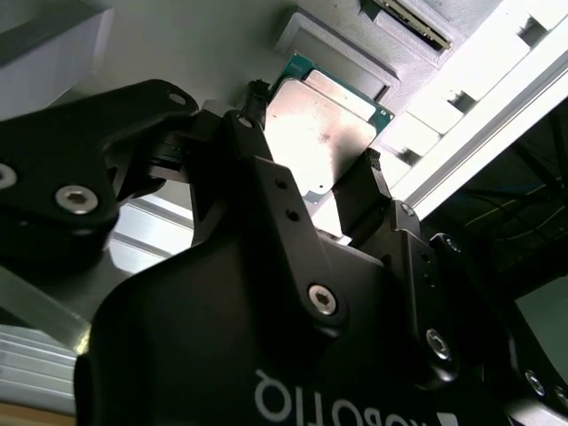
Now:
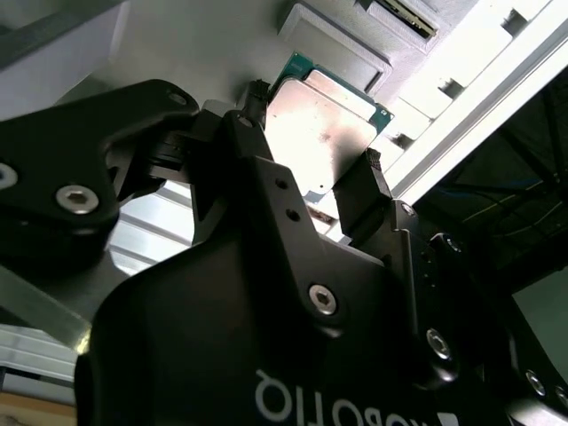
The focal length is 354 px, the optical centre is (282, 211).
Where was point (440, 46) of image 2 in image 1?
[452, 58]
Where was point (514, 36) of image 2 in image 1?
[532, 47]
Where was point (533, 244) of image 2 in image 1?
[535, 248]
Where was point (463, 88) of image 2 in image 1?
[475, 101]
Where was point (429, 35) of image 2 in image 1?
[442, 47]
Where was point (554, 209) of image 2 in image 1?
[556, 213]
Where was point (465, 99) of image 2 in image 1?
[477, 113]
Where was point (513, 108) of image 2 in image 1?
[529, 123]
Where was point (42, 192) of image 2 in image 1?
on the gripper
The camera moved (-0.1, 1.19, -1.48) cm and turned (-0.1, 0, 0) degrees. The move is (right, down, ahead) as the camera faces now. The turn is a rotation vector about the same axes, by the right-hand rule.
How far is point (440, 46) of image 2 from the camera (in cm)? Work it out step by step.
Match in image 1: (452, 58)
Lens distortion: small
With the camera's turn undone = (452, 58) rotated by (0.1, 0, 0) degrees = (452, 57)
Parallax in x = 452 - 440 = 12 px
Pixels from centre = 452 - 282 = 170 px
Depth = (focal length * move right - pixels from centre * move ahead) / parallax = (354 * (-0.1) - 170 * (-1.48)) / 12 = (-35.4 - (-251.6)) / 12 = 216.2 / 12 = 18.0 cm
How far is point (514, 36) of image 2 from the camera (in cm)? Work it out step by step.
Match in image 1: (532, 47)
Lens distortion: small
With the camera's turn undone = (532, 47) rotated by (0.1, 0, 0) degrees = (532, 46)
Parallax in x = 532 - 514 = 18 px
Pixels from centre = 532 - 282 = 250 px
Depth = (focal length * move right - pixels from centre * move ahead) / parallax = (354 * (-0.1) - 250 * (-1.48)) / 18 = (-35.4 - (-370)) / 18 = 334.6 / 18 = 18.6 cm
